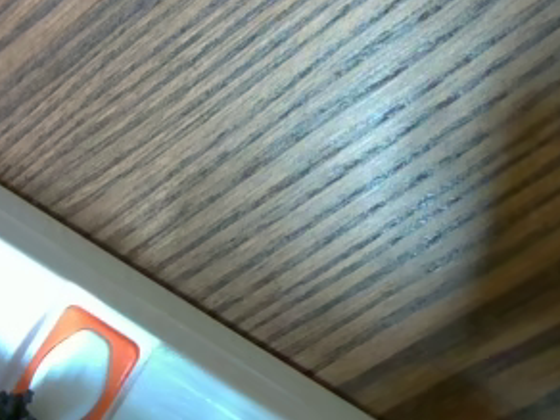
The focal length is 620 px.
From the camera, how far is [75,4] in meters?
0.128

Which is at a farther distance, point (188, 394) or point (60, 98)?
point (60, 98)

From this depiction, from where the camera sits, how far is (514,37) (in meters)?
0.101

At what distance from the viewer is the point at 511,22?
0.101 meters

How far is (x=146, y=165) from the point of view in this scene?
0.126m

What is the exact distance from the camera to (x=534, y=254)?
0.103m

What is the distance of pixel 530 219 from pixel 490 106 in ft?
0.068

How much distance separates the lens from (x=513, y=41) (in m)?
0.101

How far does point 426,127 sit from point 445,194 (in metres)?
0.012

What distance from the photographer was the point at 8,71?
5.30 inches

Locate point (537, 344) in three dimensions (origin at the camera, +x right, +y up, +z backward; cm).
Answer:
(4.5, -2.4, -10.5)

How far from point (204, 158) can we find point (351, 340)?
4.5 centimetres

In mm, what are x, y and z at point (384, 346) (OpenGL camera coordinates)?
(20, -25, -114)

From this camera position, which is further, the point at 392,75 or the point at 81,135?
the point at 81,135

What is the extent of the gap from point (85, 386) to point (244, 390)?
26mm

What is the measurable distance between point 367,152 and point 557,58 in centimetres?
3.6

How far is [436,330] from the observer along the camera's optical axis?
110 millimetres

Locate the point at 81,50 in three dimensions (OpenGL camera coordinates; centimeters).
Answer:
(-3.9, 3.1, -12.9)

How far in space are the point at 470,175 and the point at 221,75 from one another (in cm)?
5.0

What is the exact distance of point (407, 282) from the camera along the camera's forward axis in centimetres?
11.1
